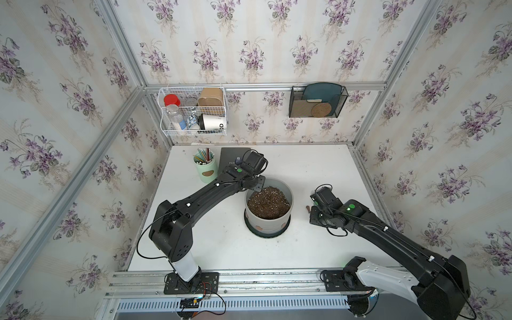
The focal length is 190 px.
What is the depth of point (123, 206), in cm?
82.9
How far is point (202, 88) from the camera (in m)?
0.936
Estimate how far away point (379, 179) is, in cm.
107.5
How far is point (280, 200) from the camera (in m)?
0.865
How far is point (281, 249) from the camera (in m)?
0.835
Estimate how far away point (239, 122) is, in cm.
115.7
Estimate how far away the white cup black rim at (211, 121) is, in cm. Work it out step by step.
Edge pixels: (198, 121), (224, 121)
Real size ≈ 12.5 cm
Apparent size = 224 − 198 = 26 px
Depth = focal length × real size / apparent size = 190 × 12.5 / 26 = 91.3 cm
